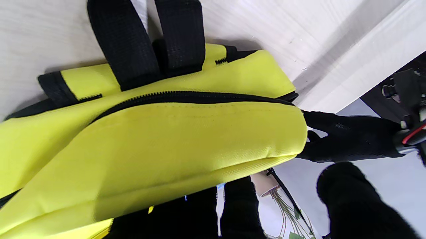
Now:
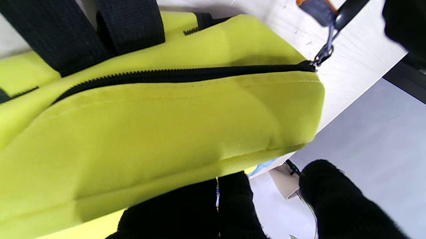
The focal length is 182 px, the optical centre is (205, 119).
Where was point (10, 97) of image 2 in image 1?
[77, 100]
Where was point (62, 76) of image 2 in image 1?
[121, 90]
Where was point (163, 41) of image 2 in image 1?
[201, 69]
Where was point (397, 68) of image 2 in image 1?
[372, 91]
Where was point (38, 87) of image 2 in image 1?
[101, 95]
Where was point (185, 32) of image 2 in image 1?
[216, 61]
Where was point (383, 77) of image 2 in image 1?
[360, 98]
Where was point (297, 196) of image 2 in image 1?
[269, 195]
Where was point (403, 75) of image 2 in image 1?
[376, 97]
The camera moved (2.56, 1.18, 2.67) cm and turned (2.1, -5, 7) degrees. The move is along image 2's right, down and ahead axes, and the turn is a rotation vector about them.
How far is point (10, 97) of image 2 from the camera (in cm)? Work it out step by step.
Same point in image 1: (77, 100)
Lens distortion: too large to triangulate
Depth ≈ 8.2 cm
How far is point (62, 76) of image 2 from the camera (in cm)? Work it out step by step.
Same point in image 1: (121, 90)
Lens distortion: small
Without the rotation = (121, 90) rotated by (-2.1, 5, -7) degrees = (137, 107)
Shift in x = 137 - 62 = 75 px
Pixels from centre = 137 - 205 = -68 px
Depth = (focal length * move right - pixels from centre * move ahead) / shift = (182 * 2.56 - (-68) * 2.67) / 75 = (465.92 - (-181.56)) / 75 = 647.48 / 75 = 8.6 cm
